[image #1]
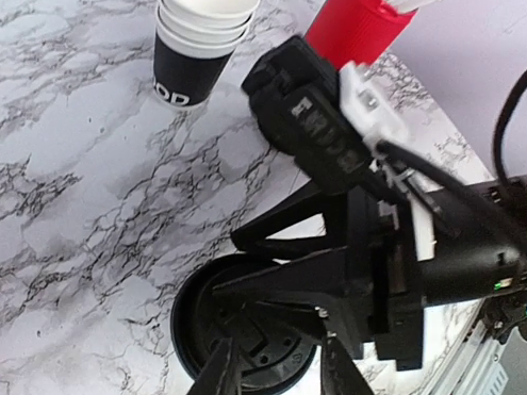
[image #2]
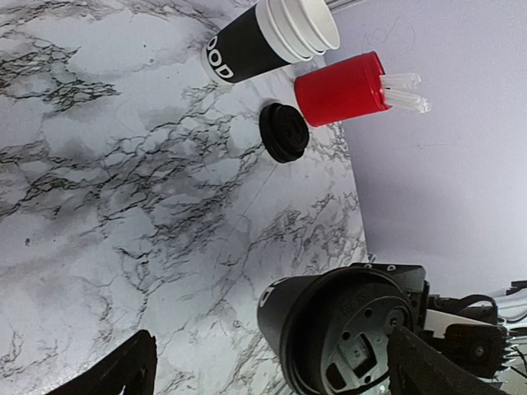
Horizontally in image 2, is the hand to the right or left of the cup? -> left
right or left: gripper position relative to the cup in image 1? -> left
